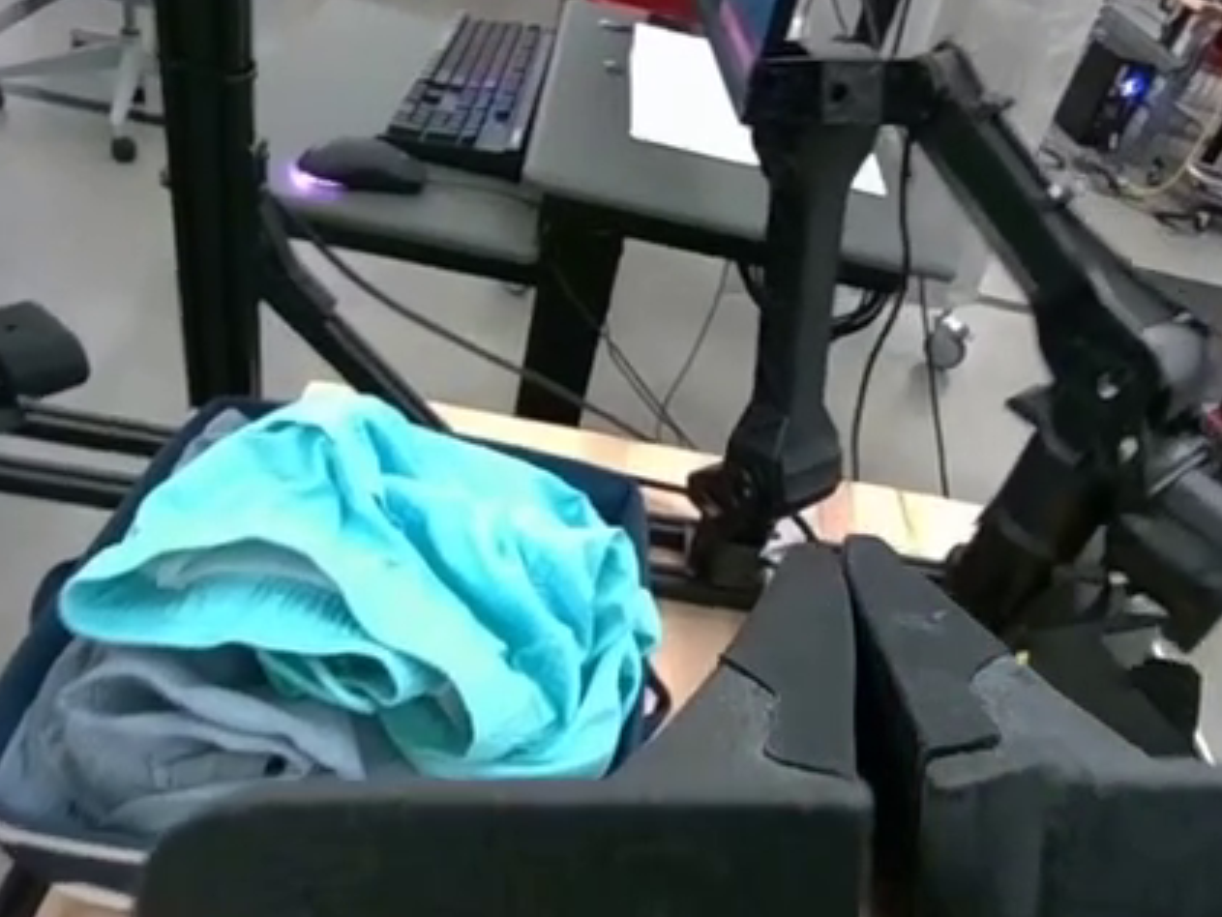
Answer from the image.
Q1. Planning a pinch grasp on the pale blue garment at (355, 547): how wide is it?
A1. About 25 cm, judging by the image.

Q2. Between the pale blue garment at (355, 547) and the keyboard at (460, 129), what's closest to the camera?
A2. The closer one is the pale blue garment.

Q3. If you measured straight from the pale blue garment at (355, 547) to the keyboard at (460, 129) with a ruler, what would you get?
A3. Straight line: 70 cm.

